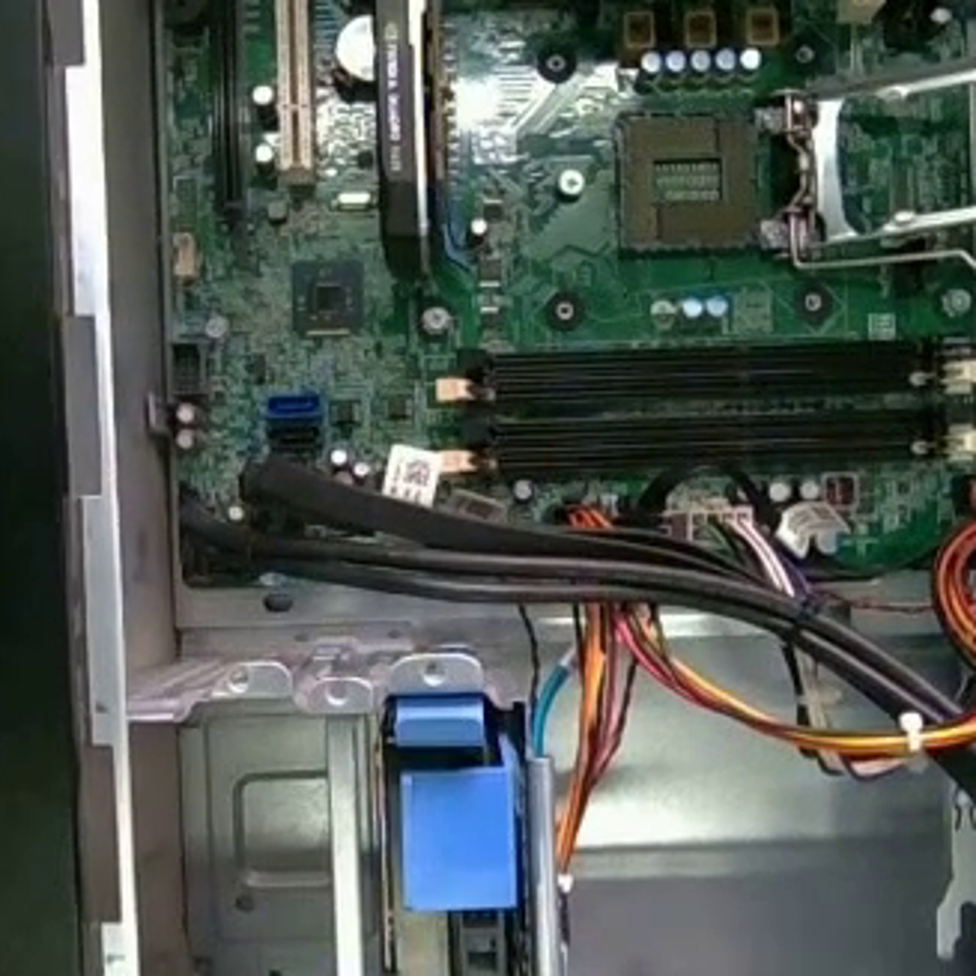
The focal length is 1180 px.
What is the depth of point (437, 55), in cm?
29.0
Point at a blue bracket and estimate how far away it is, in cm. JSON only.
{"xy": [461, 780], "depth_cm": 21.8}
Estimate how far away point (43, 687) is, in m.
0.203
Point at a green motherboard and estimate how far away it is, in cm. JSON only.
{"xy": [622, 4], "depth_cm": 35.3}
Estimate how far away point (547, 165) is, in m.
0.354
